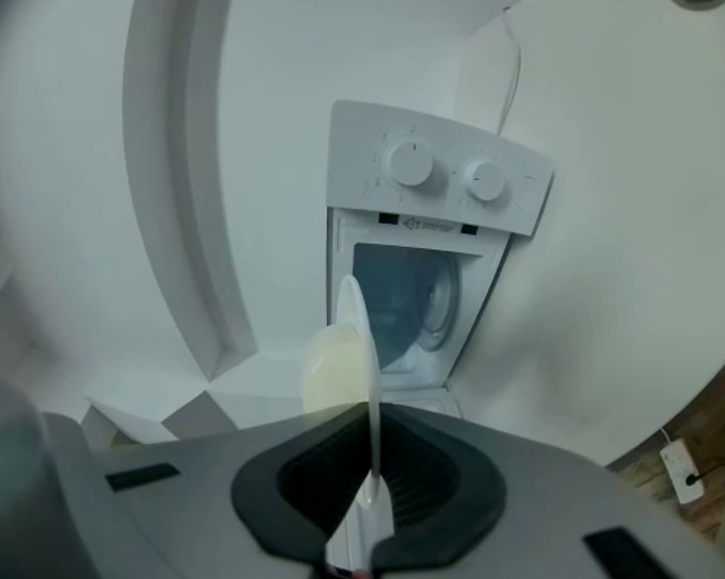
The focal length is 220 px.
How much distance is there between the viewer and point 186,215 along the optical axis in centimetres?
53.5

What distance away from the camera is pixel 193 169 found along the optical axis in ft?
1.546

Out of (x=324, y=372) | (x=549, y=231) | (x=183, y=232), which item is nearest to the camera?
(x=324, y=372)

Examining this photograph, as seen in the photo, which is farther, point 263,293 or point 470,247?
point 263,293

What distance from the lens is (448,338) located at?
14.05 inches

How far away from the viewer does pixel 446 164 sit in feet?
0.594

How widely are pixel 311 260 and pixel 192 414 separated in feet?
2.357

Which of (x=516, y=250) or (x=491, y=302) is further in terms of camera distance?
(x=491, y=302)

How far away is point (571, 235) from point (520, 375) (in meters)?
0.188

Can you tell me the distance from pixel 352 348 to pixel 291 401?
2.371 feet

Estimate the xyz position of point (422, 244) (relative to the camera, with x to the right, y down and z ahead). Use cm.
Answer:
(7.3, -5.6, 26.1)

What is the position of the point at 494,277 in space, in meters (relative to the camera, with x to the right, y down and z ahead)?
(0.207, -0.020, 0.308)

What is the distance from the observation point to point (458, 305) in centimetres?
33.4

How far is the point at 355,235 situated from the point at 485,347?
27.3 cm

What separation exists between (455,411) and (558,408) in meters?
0.225

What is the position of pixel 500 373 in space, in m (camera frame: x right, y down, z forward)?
(0.208, 0.127, 0.280)

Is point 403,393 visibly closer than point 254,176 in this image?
Yes

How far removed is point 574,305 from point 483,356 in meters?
0.183

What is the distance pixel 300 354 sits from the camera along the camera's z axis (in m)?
0.834

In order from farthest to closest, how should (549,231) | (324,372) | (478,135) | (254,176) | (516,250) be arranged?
(254,176) → (516,250) → (549,231) → (478,135) → (324,372)

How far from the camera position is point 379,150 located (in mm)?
174

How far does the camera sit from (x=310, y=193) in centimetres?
53.8

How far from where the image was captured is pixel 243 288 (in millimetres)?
676
